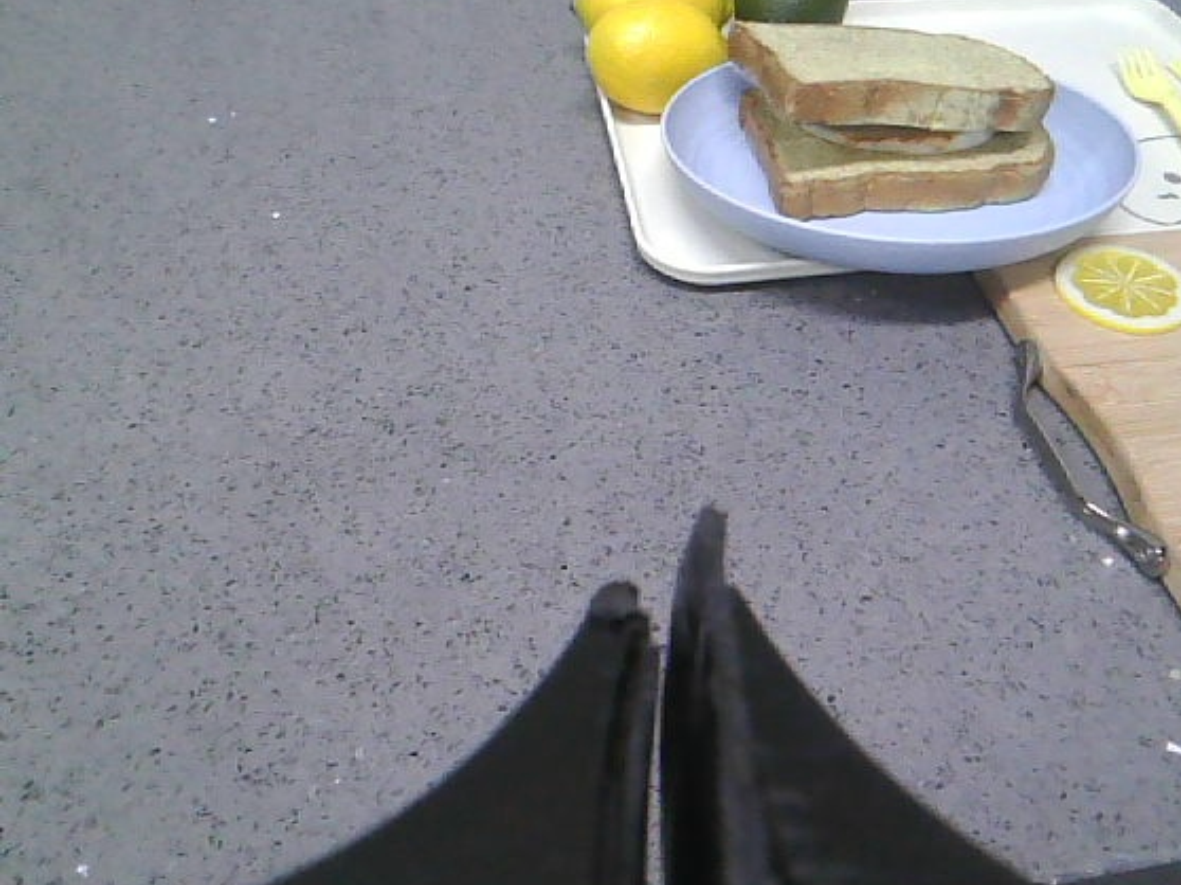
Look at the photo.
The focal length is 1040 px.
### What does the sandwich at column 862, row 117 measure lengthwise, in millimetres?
approx. 146mm

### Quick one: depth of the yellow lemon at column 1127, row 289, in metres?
approx. 0.447m

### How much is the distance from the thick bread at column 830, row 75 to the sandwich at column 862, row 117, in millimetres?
approx. 23mm

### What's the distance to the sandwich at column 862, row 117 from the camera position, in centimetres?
approx. 45.3cm

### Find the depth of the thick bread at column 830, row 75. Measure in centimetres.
approx. 44.9cm

